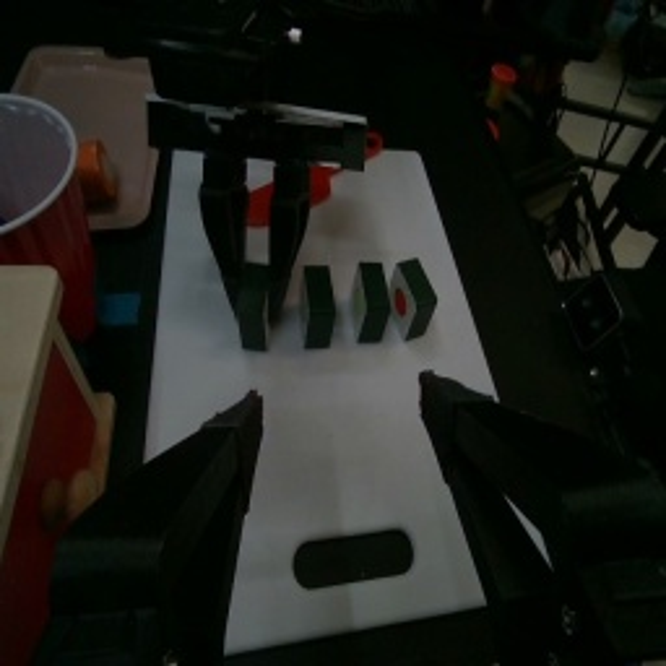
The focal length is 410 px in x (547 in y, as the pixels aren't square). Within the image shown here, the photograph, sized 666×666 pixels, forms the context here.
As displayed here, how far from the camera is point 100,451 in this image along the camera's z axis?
0.273 meters

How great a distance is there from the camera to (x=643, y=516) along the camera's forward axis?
2.84 inches

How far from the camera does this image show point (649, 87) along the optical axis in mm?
2811

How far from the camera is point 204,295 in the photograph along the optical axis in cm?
35.4

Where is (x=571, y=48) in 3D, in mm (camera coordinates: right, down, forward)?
(422, -385, 720)

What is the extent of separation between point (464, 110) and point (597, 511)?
57.5cm

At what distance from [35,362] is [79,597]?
0.150 meters

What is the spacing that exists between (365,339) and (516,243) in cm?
21.8

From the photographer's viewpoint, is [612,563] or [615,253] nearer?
[612,563]

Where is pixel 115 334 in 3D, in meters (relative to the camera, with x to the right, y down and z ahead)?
(-0.175, -0.001, 0.325)

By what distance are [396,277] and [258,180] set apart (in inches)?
6.91

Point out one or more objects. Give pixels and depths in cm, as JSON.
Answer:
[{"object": "red cup", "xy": [27, 183], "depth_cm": 28.8}, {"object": "white cutting board", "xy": [339, 430], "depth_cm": 31.5}]

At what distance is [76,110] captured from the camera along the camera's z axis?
1.450 ft

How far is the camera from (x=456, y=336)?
0.376m

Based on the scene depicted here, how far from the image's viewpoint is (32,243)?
23.1 centimetres

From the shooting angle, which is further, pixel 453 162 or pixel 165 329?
pixel 453 162

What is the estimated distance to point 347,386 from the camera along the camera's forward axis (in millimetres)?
334

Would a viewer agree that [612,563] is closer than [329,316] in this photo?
Yes
